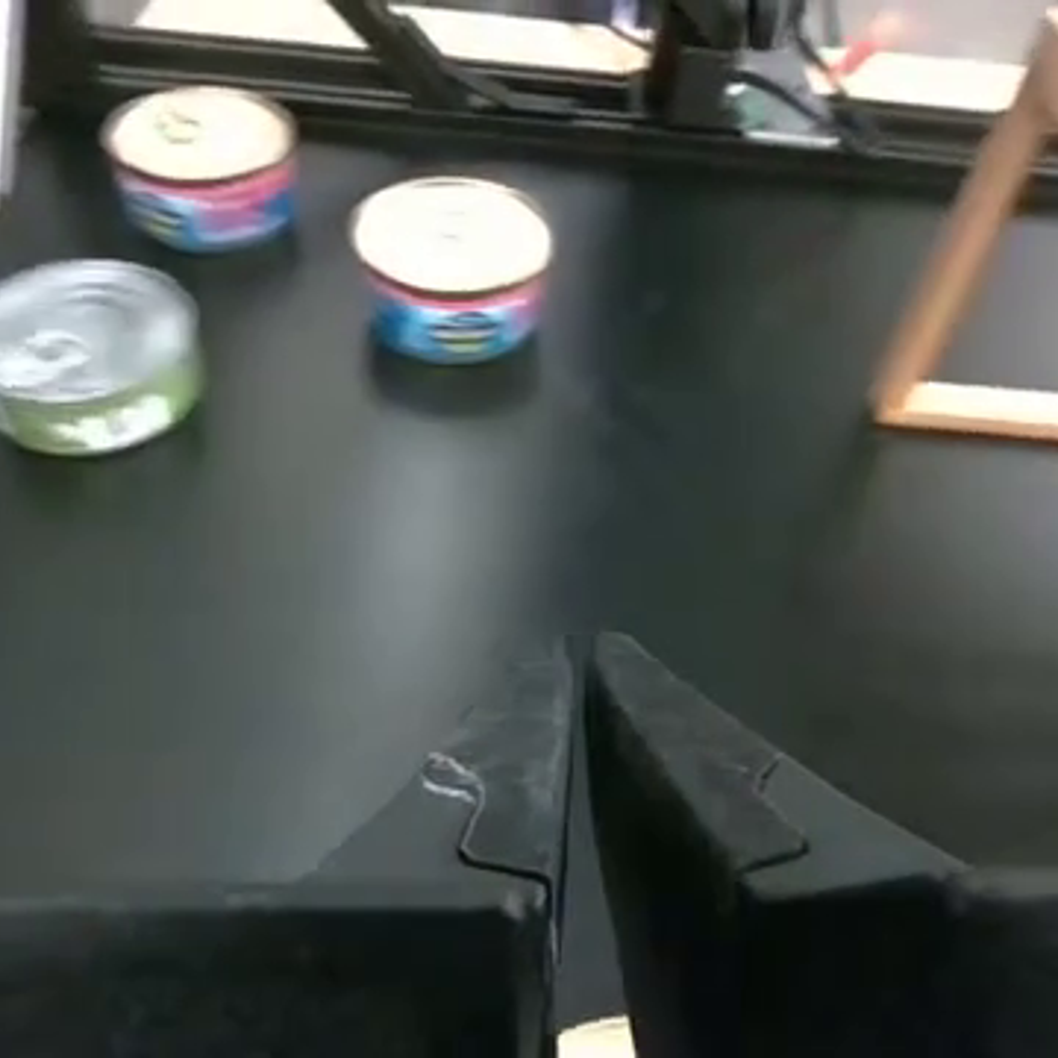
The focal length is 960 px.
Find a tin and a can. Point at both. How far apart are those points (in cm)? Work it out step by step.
Tin: at (201, 142), depth ≈ 45.4 cm
Can: at (451, 236), depth ≈ 41.5 cm
Offset in the image plane ≈ 13.4 cm
Depth offset = 45.4 - 41.5 = 3.9 cm
Distance = √(offset in the image plane² + depth offset²) = √(13.4² + 3.9²) = 14.0 cm
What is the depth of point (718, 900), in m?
0.060
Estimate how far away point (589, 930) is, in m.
0.277
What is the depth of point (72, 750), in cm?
30.1
